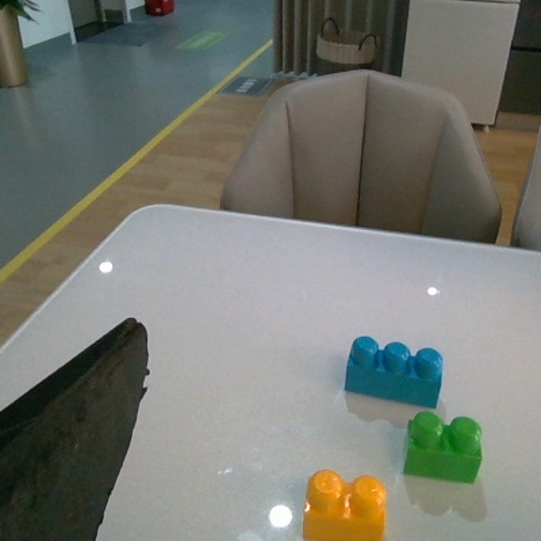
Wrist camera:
Prompt: To crop the yellow block located at column 345, row 506 out of this picture while leaving the green brick located at column 444, row 449 in, which edge, right or left, should the crop come from?
Response: Left

Prompt: If the arm must grab whichever item is horizontally nearer the left edge of the image, which does it take, the green brick located at column 444, row 449 or the yellow block located at column 345, row 506?
Response: The yellow block

